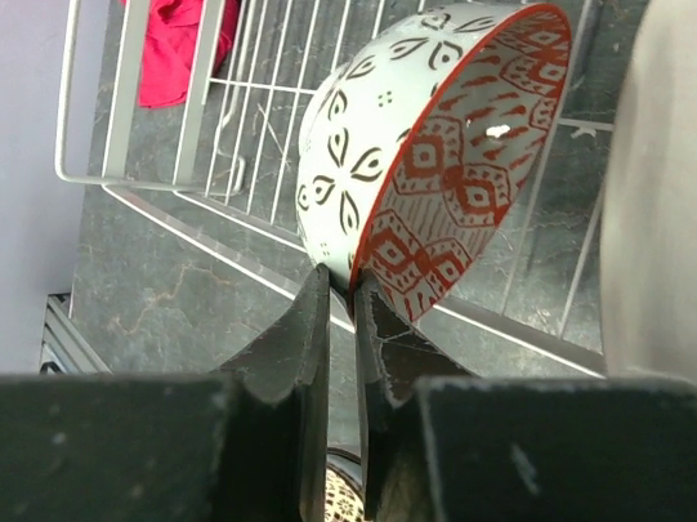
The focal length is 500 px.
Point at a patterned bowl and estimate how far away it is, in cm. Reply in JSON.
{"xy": [477, 124], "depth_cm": 19.5}
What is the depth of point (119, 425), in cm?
3.2
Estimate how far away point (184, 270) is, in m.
0.476
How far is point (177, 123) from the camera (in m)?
0.490
